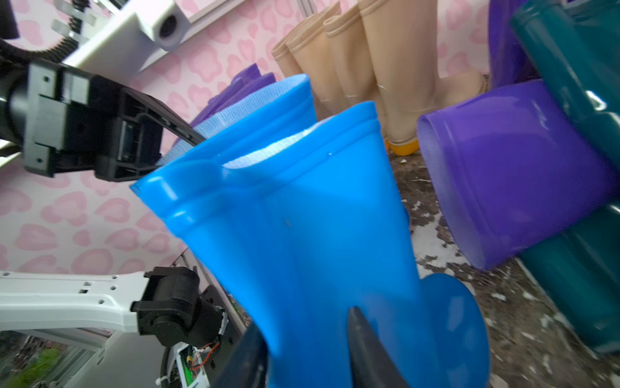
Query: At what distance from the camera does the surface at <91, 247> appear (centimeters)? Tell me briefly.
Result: Roughly 51.2 centimeters from the viewpoint.
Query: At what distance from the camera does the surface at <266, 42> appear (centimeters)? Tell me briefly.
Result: Roughly 66.5 centimeters from the viewpoint.
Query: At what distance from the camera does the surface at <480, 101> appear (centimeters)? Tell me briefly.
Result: Roughly 23.3 centimeters from the viewpoint.
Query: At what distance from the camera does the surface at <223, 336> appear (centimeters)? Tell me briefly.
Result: Roughly 37.6 centimeters from the viewpoint.
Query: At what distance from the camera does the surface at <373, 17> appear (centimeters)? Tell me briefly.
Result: Roughly 29.7 centimeters from the viewpoint.
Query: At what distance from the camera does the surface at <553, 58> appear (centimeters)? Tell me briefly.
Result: Roughly 20.7 centimeters from the viewpoint.
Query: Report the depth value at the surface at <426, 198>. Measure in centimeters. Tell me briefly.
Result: It's roughly 37.2 centimeters from the lens.
